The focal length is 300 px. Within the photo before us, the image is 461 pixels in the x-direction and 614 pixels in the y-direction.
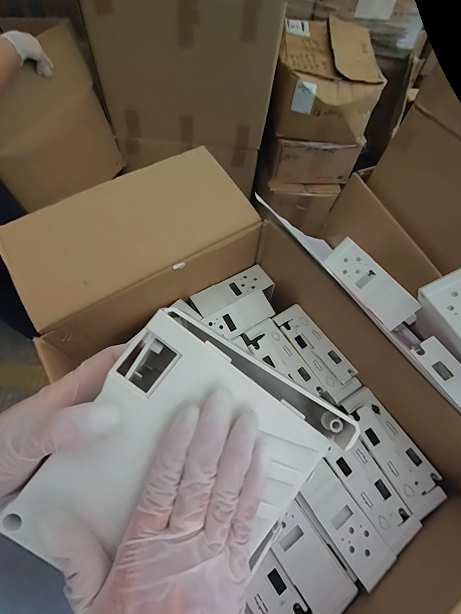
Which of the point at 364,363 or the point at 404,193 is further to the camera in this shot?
the point at 404,193

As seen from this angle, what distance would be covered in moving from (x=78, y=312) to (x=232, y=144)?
1.039m

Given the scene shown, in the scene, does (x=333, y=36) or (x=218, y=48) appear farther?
(x=333, y=36)

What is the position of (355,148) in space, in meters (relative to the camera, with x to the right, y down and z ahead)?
(0.502, -0.638, 1.204)

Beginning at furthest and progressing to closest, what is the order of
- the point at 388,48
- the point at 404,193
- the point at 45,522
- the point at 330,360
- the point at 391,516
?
1. the point at 388,48
2. the point at 404,193
3. the point at 330,360
4. the point at 391,516
5. the point at 45,522

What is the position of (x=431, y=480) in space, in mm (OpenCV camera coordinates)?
(265, 230, 396)

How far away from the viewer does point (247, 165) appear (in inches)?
50.08

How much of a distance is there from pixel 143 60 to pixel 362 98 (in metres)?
0.734

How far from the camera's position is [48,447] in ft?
0.499

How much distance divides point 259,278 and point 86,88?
1013 mm

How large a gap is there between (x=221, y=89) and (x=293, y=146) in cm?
34.4

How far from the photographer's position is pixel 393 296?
0.410 metres

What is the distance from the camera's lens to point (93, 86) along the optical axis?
1063mm

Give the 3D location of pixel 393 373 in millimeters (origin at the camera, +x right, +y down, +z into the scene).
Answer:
(224, 91, 413)

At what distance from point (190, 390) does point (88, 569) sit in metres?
0.099

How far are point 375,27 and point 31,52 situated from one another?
122.9cm

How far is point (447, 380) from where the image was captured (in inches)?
14.01

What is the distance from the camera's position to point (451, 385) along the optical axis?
0.353 m

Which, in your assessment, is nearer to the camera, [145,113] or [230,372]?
[230,372]

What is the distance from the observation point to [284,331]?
492mm

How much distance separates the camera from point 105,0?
829 mm

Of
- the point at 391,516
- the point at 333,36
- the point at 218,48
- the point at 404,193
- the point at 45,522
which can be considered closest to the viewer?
the point at 45,522

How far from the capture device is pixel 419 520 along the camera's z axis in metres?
0.375
